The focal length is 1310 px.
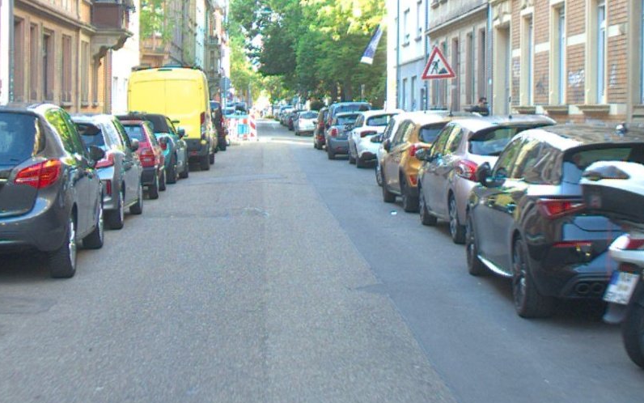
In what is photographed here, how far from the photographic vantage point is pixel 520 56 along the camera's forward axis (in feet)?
101

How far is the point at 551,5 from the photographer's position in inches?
1070

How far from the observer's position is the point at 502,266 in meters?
11.5

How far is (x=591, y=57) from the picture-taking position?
2403 cm

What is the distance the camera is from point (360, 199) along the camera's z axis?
935 inches

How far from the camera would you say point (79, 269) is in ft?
39.8

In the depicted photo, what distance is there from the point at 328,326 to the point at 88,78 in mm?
36274

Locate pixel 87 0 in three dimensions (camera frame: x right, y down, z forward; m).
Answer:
(-8.09, -6.60, 44.58)

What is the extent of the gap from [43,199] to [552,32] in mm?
17408

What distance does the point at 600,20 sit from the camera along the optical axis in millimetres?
23964

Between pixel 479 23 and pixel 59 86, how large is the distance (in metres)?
12.5

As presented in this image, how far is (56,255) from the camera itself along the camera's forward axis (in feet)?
38.9

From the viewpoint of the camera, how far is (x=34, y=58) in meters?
34.8

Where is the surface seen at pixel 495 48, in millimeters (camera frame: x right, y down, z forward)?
(4474, -3765, 33637)

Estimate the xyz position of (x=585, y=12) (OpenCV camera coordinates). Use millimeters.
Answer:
(4939, -3380, 24458)

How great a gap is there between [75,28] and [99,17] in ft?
14.9

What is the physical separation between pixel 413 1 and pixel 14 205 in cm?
4202
